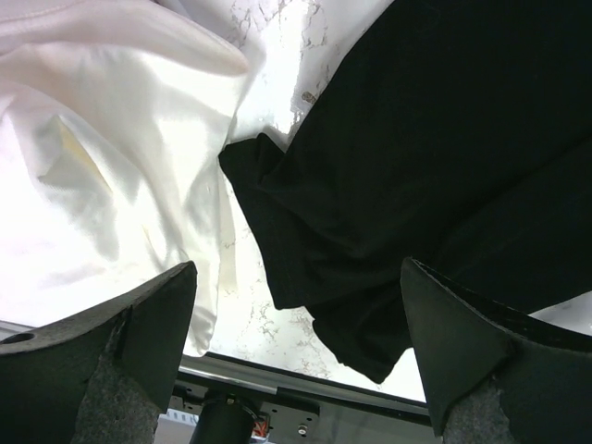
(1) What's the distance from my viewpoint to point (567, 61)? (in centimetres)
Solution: 18.2 cm
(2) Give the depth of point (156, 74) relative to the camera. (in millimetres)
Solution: 172 mm
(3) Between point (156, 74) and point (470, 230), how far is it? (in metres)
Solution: 0.208 m
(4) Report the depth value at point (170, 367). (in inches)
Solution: 4.8 in
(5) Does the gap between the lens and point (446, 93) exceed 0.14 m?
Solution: Yep
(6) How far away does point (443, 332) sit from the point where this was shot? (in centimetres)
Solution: 10.7 cm
